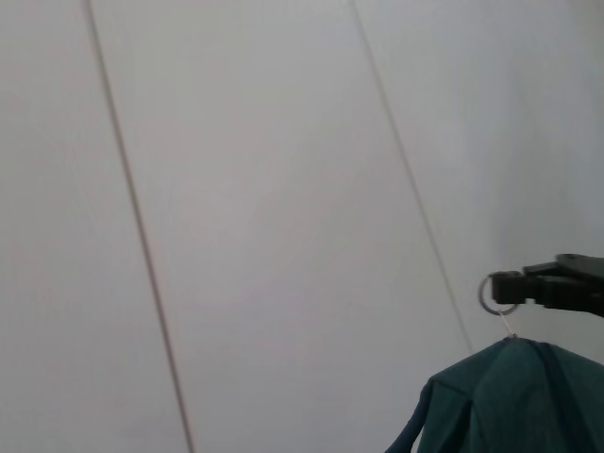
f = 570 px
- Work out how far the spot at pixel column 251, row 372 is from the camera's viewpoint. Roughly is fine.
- 19 inches
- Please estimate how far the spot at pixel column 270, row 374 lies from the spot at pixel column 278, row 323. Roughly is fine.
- 2 inches
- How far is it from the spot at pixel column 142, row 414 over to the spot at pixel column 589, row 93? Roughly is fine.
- 38 inches
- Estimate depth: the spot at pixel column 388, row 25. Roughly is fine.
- 30 inches
